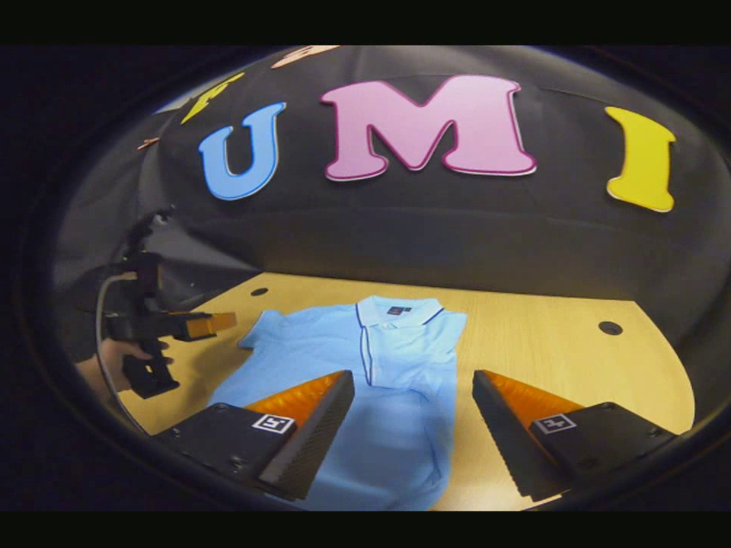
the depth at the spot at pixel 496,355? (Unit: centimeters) 29.8 centimeters
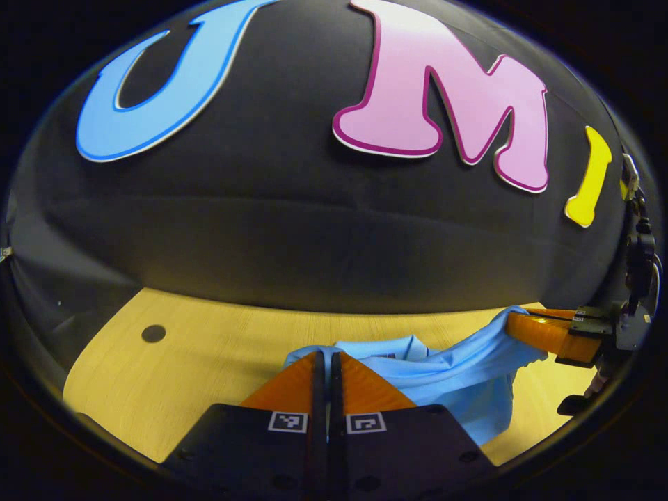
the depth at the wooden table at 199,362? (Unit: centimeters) 25.7 centimeters
